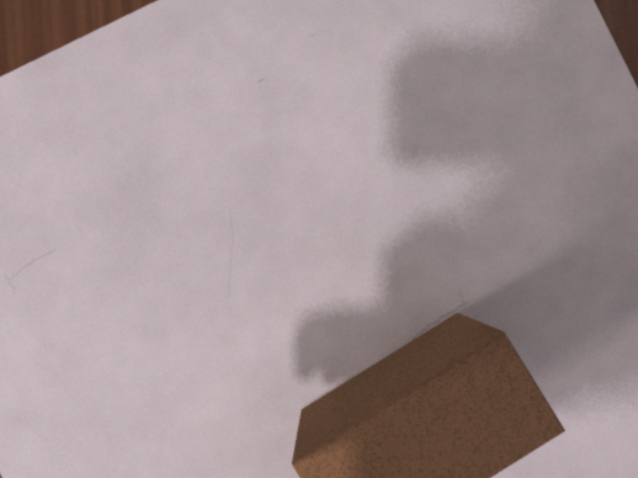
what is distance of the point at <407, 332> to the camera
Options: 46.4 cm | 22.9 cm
22.9 cm
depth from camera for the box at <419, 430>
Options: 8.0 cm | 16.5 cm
16.5 cm
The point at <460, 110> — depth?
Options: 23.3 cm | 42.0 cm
23.3 cm
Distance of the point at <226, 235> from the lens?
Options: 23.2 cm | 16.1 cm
23.2 cm
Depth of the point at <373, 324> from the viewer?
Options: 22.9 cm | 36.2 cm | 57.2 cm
22.9 cm
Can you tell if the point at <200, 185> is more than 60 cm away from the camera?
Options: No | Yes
No
